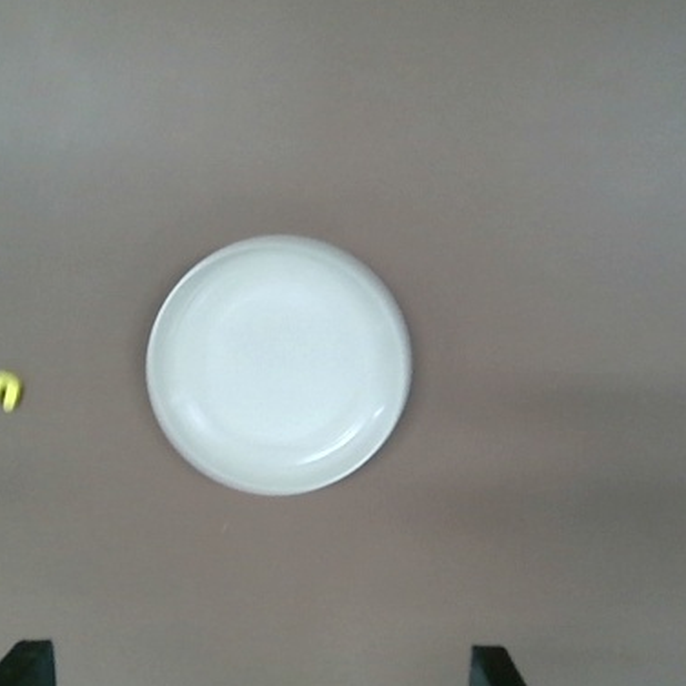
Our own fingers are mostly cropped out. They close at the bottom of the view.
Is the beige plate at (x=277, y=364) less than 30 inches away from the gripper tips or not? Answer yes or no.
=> Yes.
